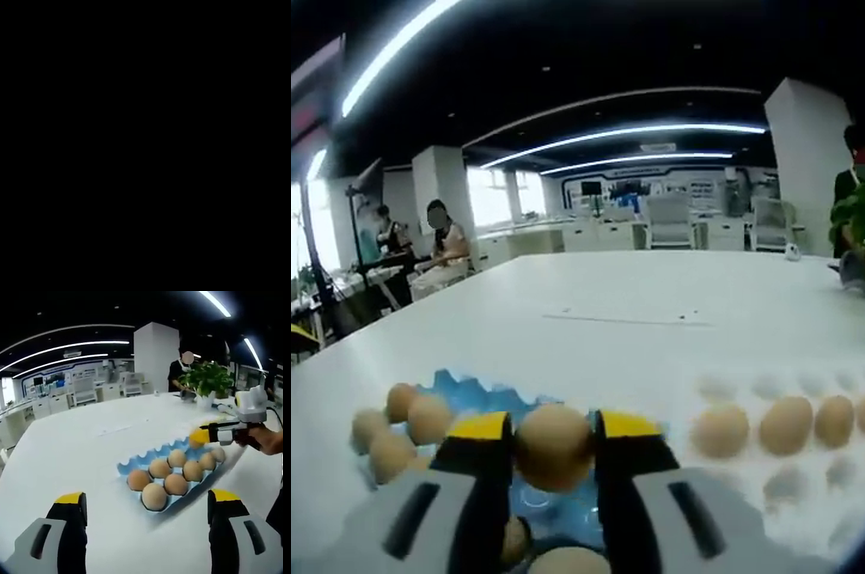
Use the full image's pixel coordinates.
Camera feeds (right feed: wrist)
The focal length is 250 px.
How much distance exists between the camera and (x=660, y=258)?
2.556ft

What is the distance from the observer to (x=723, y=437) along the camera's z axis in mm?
115

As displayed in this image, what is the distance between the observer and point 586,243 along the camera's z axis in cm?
262.8

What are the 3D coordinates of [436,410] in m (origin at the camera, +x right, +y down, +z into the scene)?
(-0.104, 0.093, 0.149)

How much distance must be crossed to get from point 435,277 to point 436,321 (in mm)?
1767

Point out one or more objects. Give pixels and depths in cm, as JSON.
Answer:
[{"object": "brown egg", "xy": [553, 446], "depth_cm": 8.3}, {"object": "white tray", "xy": [730, 389], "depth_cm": 20.3}, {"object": "blue egg tray", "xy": [473, 395], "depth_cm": 20.8}]

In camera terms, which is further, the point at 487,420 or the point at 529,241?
the point at 529,241

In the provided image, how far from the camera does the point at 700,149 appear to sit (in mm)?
5070

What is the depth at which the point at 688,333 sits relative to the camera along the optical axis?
1.049ft

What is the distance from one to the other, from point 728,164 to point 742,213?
156.54 inches

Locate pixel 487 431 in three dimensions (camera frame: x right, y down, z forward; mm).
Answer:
(-32, 53, 77)

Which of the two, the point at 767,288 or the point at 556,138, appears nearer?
the point at 767,288

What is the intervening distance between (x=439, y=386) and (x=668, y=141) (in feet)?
21.467

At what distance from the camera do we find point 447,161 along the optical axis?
139.43 inches

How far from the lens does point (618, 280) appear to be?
595 millimetres

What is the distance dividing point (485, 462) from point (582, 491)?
0.315ft

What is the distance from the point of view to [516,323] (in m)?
0.418

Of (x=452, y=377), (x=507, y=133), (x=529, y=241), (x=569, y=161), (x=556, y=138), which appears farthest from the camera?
(x=569, y=161)
